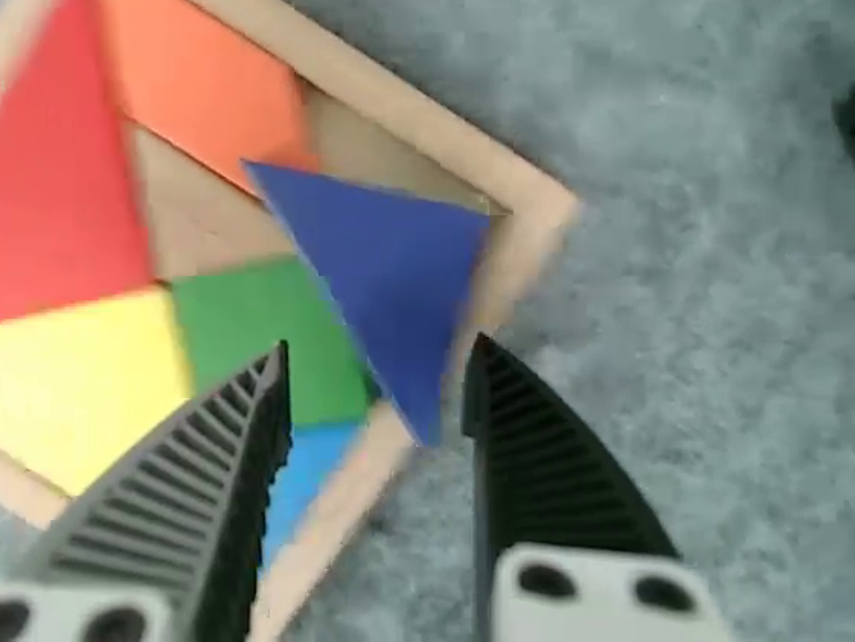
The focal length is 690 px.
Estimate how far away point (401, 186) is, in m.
0.144
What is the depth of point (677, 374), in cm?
14.7
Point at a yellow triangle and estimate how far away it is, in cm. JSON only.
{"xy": [60, 389], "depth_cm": 14.9}
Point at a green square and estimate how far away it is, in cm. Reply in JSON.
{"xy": [240, 310], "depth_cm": 14.4}
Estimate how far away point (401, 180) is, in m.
0.144
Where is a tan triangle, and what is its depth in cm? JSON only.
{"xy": [206, 226], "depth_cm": 14.3}
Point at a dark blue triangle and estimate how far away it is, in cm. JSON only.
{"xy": [392, 256], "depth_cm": 13.1}
